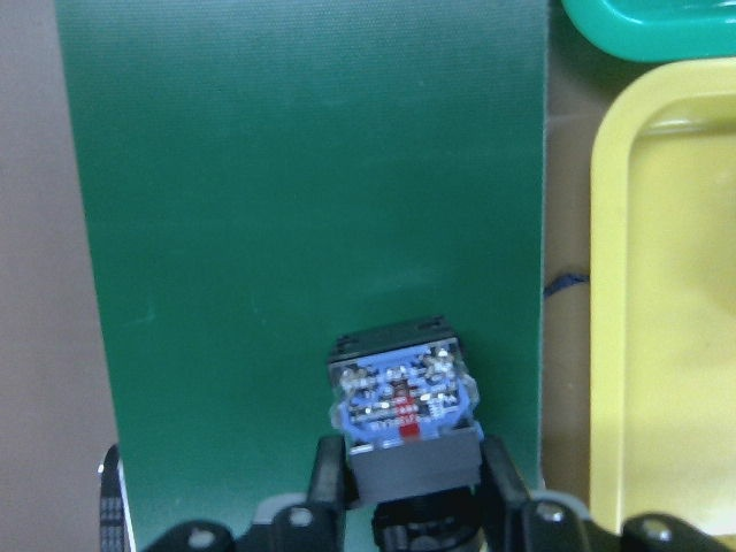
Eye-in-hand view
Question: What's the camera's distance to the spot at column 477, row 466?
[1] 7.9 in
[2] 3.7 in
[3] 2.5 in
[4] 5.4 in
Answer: 4

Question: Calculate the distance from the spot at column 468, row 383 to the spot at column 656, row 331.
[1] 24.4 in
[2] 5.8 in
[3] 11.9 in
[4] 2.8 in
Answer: 2

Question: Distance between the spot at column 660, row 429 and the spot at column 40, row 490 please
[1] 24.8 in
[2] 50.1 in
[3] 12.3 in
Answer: 3

